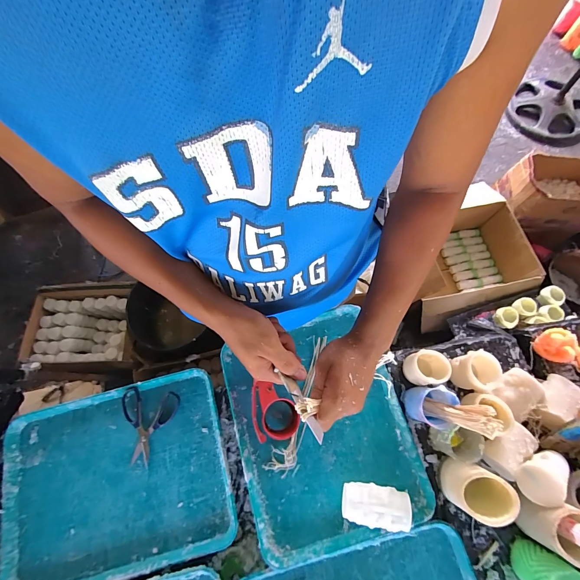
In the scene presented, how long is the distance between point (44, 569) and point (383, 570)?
639 mm

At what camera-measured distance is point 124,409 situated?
0.643 metres

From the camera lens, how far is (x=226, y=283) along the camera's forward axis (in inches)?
15.40

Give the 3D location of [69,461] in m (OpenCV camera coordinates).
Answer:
(-0.460, 0.357, 0.621)

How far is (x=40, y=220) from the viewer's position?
1594mm

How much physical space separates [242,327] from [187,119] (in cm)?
21.8

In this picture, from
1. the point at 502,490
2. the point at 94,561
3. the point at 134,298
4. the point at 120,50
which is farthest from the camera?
the point at 134,298

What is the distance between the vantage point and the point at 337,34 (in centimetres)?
17.8

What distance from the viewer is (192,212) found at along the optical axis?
300 mm

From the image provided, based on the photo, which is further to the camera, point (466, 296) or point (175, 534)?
point (466, 296)

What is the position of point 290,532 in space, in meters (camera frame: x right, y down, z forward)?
(0.000, 0.466, 0.572)

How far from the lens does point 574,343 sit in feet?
2.006

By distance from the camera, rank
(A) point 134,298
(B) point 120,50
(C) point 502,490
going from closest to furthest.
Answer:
(B) point 120,50 → (C) point 502,490 → (A) point 134,298

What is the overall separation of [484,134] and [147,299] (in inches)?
49.03

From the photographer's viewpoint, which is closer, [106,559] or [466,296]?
[106,559]

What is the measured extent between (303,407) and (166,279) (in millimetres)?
228

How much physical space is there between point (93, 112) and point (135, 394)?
600 millimetres

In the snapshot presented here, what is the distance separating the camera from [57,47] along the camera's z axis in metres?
0.174

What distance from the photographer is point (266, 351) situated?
0.352 metres

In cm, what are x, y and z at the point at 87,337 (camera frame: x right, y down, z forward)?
(-85.6, 19.9, 125.9)

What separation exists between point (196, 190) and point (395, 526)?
641mm

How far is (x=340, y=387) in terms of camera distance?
14.08 inches

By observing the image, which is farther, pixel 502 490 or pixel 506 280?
pixel 506 280
